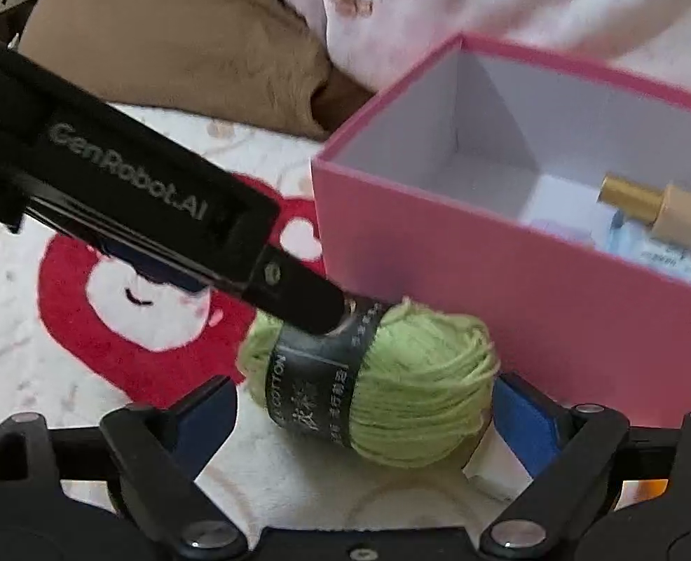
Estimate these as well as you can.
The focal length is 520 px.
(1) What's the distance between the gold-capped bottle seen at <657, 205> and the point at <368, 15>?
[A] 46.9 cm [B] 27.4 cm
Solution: B
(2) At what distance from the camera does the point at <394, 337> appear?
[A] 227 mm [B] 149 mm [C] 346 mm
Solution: A
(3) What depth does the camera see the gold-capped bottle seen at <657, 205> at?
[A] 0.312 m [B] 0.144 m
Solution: A
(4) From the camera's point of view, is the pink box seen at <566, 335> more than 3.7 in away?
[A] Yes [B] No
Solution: A
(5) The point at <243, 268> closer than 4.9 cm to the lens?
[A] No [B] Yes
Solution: A
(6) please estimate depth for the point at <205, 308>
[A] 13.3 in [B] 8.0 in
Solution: A
